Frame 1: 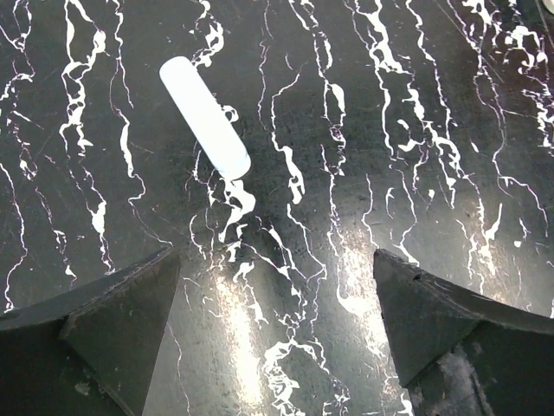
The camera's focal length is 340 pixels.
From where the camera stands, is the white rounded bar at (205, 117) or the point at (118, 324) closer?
the point at (118, 324)

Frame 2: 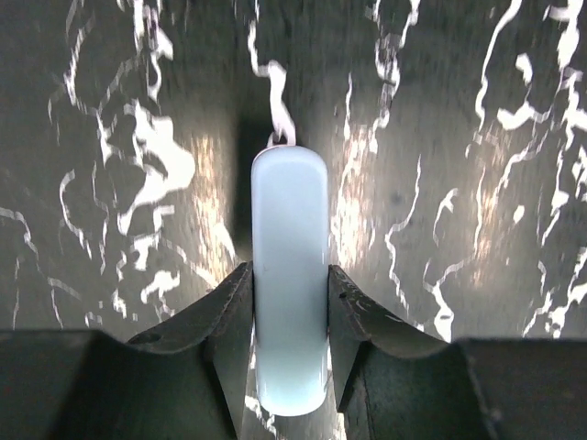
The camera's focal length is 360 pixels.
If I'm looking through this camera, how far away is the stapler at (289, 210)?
12.4 centimetres

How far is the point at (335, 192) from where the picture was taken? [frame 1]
30.3 centimetres

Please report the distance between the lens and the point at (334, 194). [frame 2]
16.8 centimetres

